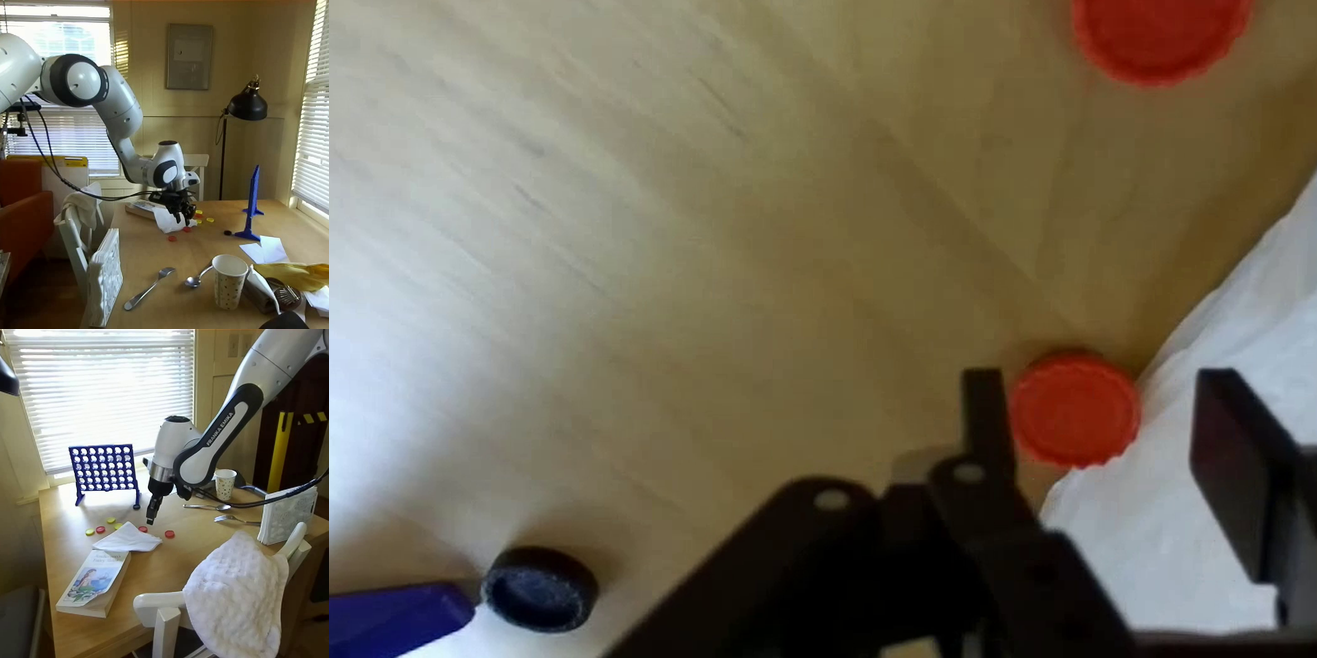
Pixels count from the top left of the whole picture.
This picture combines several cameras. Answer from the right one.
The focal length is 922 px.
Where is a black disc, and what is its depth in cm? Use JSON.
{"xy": [540, 589], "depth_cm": 26.9}
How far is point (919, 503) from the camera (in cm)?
12.7
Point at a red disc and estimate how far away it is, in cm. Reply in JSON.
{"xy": [1076, 412], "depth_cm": 22.4}
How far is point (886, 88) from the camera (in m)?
0.184
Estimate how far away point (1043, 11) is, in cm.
17.4
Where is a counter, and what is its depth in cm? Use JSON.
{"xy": [632, 172], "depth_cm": 19.6}
